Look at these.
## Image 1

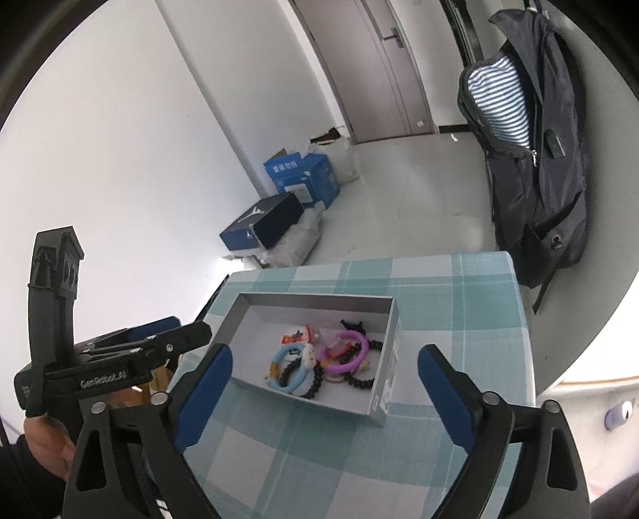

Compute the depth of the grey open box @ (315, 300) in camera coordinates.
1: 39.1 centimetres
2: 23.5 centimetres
2

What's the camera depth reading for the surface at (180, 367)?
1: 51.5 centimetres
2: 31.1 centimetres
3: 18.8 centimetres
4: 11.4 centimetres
2

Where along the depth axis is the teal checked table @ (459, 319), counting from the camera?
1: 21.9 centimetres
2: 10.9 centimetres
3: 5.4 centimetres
1

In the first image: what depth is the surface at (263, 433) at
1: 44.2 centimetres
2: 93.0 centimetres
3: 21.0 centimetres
3

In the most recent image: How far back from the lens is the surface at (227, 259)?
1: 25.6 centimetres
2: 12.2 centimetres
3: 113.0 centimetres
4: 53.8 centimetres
3

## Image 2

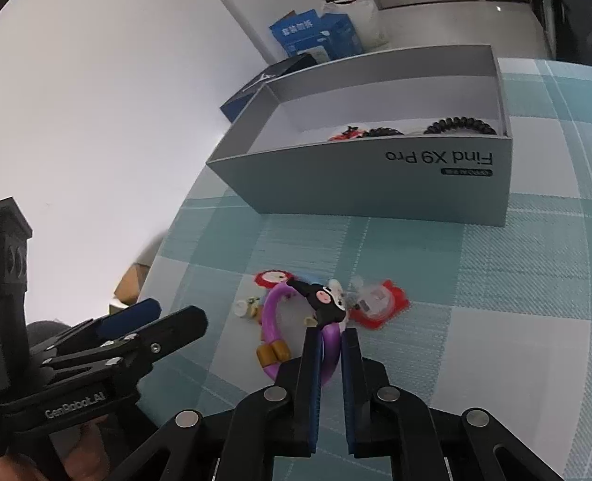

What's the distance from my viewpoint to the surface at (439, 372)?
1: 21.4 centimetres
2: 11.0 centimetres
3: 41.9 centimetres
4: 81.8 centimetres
2

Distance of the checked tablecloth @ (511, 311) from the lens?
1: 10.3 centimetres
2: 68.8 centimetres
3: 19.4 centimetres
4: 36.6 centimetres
1

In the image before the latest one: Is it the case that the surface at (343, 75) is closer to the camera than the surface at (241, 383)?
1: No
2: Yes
1

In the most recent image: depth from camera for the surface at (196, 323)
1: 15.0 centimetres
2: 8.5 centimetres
1

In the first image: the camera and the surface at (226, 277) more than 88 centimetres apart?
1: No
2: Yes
2

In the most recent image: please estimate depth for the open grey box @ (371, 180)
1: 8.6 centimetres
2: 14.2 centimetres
2

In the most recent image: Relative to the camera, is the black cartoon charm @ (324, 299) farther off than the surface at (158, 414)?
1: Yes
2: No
2

